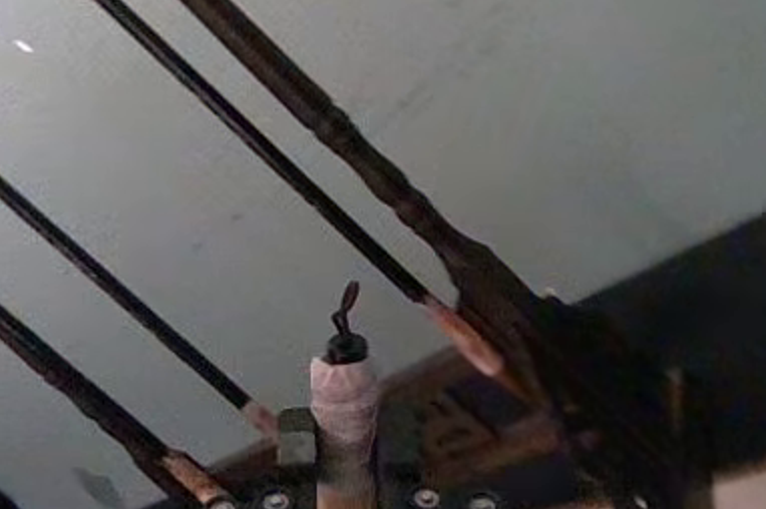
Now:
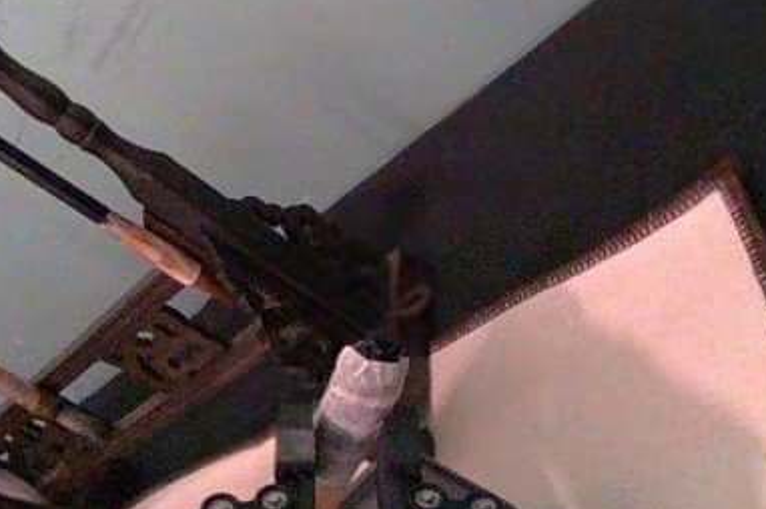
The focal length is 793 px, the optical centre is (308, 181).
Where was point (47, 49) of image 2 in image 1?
hidden
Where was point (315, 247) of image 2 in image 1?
[605, 355]
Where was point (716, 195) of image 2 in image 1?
out of view
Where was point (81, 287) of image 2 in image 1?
[304, 337]
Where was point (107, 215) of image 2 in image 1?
[424, 296]
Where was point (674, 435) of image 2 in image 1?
out of view
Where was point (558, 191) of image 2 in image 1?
out of view
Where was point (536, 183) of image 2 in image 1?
out of view
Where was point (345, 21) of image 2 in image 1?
[632, 124]
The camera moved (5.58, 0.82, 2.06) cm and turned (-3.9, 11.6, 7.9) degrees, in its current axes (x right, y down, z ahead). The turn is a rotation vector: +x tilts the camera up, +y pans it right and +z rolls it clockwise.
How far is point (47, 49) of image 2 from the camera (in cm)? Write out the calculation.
In image 1: hidden, so can't triangulate
Estimated depth ~ 44.0 cm
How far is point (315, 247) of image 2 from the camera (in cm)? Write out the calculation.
In image 1: (605, 355)
Lens distortion: small
With the camera's turn undone = (605, 355) rotated by (3.9, -11.6, -7.9) degrees = (447, 262)
Shift in x = 447 - 315 = 132 px
Pixels from centre = 447 - 308 = 139 px
Depth = (focal length * move right - pixels from centre * move ahead) / shift = (793 * 5.58 - 139 * 2.06) / 132 = (4424.94 - 286.34) / 132 = 4138.6 / 132 = 31.4 cm
